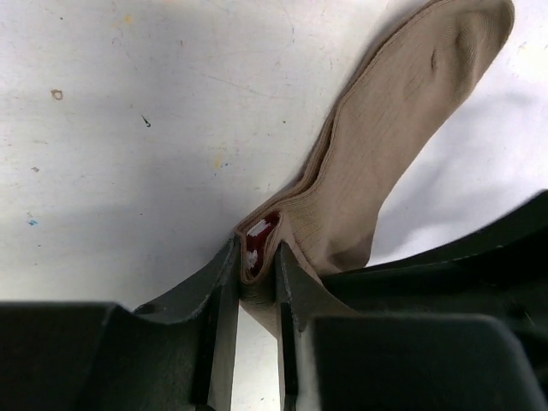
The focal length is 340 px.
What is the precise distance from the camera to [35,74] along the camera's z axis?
9.0 cm

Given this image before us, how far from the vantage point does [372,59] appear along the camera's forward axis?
0.16 metres

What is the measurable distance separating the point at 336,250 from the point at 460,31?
144 millimetres

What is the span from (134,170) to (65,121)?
0.085 feet

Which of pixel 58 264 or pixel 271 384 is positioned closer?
pixel 58 264

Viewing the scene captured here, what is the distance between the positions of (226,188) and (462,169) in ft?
0.71

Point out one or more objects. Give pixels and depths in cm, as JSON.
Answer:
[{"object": "sock", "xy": [402, 128], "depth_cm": 19.4}]

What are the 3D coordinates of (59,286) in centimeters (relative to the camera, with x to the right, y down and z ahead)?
(-7.5, 2.8, 11.7)

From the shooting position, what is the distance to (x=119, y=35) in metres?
0.10

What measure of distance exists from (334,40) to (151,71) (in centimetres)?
8.1

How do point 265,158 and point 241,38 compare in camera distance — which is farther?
point 265,158

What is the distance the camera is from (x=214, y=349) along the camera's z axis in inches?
2.73

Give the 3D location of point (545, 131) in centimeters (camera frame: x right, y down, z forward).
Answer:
(28.9, -8.1, 35.1)

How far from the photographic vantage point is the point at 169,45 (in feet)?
0.35

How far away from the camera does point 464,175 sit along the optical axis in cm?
27.6

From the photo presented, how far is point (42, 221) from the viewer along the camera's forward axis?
10.5cm

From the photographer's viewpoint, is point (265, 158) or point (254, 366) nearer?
point (265, 158)

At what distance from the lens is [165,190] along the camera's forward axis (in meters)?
0.13
